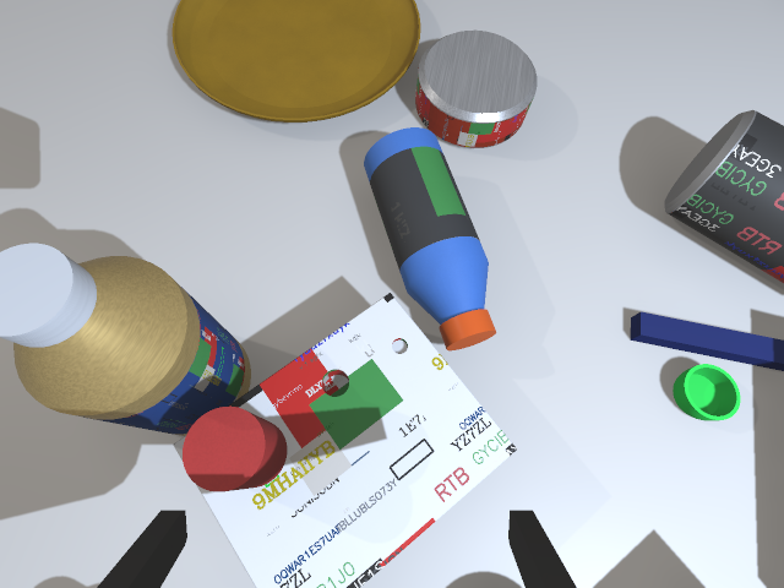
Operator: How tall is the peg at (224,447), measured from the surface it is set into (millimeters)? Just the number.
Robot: 47
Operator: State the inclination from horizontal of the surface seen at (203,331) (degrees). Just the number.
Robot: 90
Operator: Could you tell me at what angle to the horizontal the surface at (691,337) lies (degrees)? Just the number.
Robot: 1
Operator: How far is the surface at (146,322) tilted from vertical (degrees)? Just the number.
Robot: 33
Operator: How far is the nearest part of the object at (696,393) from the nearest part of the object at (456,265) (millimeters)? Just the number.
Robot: 115
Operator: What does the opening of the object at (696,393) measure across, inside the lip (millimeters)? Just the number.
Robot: 28
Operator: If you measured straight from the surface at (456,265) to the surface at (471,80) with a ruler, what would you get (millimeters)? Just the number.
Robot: 150
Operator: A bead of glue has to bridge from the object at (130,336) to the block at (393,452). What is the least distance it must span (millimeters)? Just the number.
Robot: 7
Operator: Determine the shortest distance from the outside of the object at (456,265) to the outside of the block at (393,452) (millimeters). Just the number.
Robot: 12
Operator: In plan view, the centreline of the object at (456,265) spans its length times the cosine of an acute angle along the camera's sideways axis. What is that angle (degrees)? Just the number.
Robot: 73
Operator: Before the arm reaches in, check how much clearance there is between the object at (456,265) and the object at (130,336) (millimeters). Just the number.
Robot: 102
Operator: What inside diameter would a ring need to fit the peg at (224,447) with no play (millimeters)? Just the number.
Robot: 30
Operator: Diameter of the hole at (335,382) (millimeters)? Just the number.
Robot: 13
